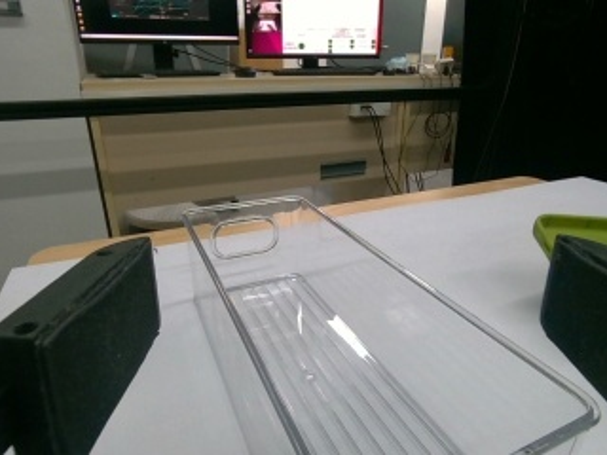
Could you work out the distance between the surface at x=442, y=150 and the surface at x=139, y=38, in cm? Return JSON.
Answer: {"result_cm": 133.1}
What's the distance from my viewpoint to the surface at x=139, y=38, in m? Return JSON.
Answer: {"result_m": 1.524}
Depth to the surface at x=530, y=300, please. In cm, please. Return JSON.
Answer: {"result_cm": 32.9}
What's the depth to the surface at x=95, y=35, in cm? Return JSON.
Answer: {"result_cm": 146.8}
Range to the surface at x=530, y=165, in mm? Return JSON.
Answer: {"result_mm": 1472}
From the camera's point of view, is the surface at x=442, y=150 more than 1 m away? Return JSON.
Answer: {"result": true}
